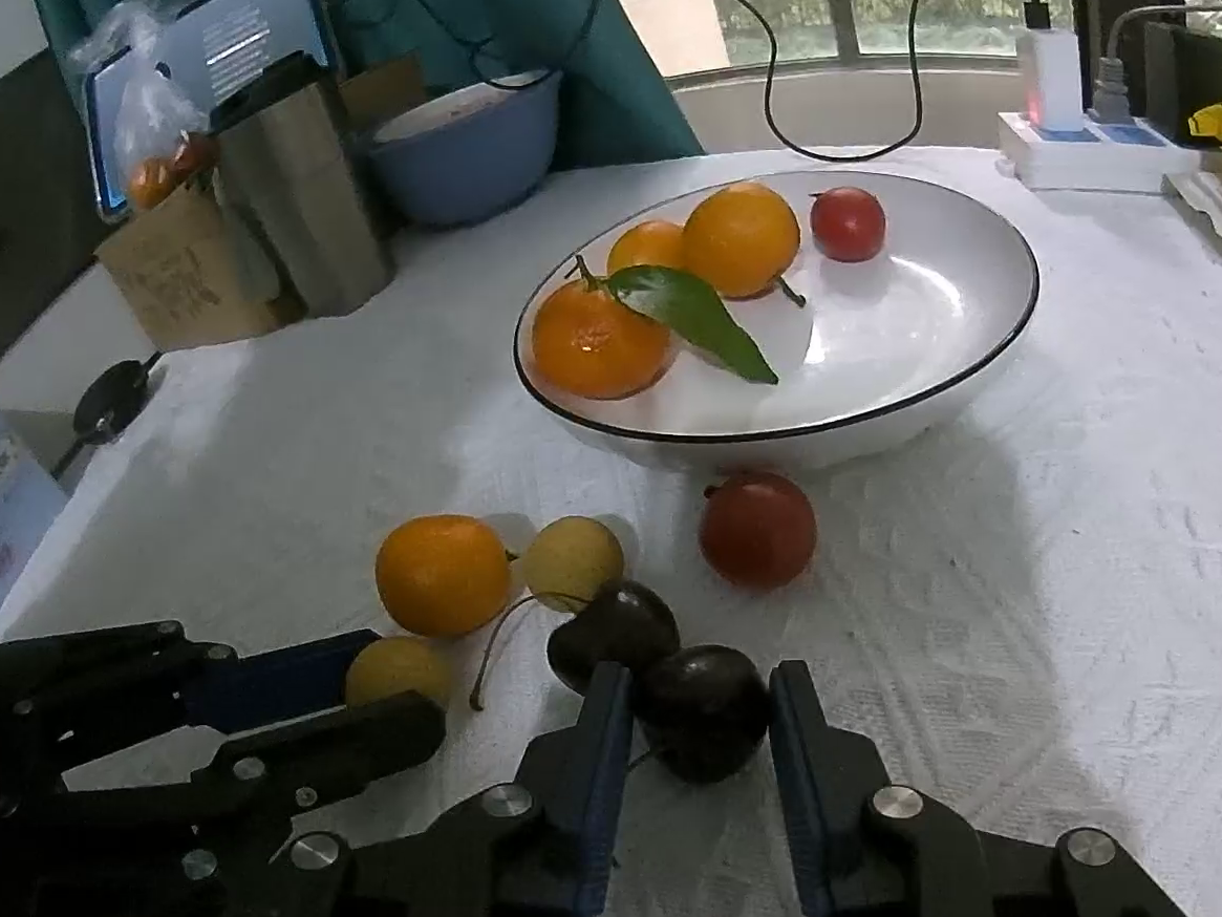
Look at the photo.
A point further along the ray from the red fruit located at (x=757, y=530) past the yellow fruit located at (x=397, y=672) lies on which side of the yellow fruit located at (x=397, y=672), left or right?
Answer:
Left
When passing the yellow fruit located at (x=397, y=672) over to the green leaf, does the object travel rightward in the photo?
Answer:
Yes
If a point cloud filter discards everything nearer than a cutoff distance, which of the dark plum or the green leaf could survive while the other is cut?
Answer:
The green leaf
